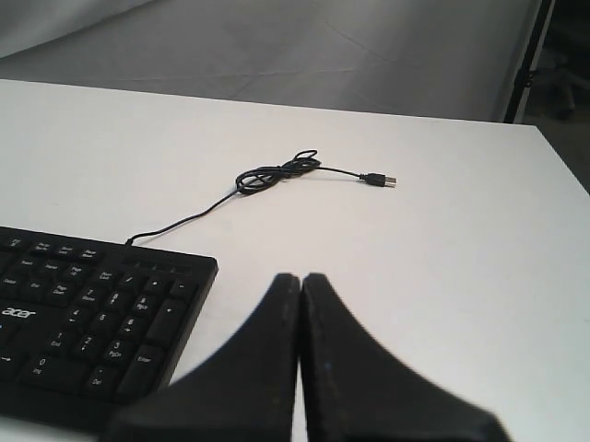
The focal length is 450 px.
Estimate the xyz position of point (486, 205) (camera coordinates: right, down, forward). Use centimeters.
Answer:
(18.8, 0.3, 44.7)

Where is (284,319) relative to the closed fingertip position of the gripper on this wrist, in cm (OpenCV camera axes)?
(-0.4, -1.1, -3.1)

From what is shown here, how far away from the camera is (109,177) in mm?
454

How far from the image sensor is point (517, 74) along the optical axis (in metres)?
0.962

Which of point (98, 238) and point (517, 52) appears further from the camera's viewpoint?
point (517, 52)

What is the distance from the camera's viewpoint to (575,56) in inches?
105.34

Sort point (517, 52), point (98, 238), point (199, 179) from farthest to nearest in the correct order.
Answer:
point (517, 52), point (199, 179), point (98, 238)

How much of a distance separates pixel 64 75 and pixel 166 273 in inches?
39.10

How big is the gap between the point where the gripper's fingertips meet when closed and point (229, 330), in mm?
197

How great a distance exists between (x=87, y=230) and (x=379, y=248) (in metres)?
0.246

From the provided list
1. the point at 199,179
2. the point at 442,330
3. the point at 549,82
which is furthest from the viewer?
the point at 549,82

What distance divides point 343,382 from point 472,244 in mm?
363

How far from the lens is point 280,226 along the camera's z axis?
15.86 inches

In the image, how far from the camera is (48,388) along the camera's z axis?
0.242 m

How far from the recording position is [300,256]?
0.371 meters

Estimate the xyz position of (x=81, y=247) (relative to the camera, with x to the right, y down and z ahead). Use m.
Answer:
(-0.157, 0.033, 0.337)

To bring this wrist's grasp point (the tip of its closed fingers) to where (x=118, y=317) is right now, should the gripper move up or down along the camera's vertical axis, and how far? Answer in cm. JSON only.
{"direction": "down", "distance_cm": 3.7}

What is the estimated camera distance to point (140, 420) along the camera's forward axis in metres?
0.052

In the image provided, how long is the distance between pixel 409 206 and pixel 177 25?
32.12 inches

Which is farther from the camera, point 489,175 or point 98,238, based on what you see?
point 489,175

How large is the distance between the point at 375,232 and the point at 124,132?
1.060 ft

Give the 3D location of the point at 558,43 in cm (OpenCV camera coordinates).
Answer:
(155.8, -93.9, 270.9)

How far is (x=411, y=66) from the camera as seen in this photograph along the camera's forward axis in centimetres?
100.8

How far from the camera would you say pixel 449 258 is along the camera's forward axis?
1.242 ft

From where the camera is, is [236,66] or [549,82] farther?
[549,82]

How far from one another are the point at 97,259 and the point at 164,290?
6.0 centimetres

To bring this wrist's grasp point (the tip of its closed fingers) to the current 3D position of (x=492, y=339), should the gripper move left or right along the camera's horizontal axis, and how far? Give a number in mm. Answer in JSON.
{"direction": "right", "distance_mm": 133}
